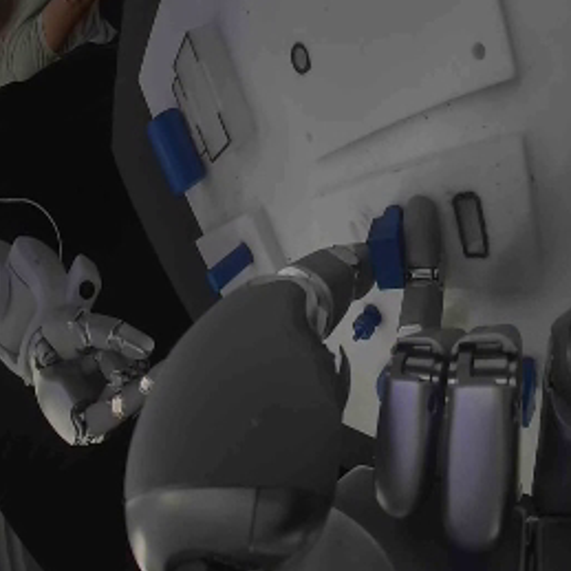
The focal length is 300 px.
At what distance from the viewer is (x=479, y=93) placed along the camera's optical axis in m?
0.085

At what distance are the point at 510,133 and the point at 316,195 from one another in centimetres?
11.5

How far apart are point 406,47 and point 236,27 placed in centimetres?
12.0

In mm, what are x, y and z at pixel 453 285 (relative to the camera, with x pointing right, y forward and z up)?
(77, 123, 0)

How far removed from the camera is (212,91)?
0.598 feet

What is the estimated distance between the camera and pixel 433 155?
0.108 meters

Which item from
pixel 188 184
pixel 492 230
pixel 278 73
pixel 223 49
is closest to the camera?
pixel 492 230

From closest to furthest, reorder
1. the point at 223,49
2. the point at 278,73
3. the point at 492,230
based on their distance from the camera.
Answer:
the point at 492,230 → the point at 278,73 → the point at 223,49

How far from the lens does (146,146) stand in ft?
1.324

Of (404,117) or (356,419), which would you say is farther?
(356,419)

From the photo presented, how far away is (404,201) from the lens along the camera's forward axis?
0.124 meters

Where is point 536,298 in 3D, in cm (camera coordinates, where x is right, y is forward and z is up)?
(10.8, 9.8, -0.4)

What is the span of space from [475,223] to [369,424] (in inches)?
8.49

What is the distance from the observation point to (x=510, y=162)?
80 millimetres

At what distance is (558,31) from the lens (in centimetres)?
5.4

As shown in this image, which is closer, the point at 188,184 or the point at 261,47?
the point at 261,47

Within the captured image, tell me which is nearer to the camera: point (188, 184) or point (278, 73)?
point (278, 73)

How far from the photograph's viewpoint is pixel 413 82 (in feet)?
0.315

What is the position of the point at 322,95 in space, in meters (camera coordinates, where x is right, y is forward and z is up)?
(0.015, 0.132, 0.072)

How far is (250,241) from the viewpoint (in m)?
0.244

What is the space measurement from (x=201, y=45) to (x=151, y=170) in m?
0.298

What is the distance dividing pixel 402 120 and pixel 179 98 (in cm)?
19.2

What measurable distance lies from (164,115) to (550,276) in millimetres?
294
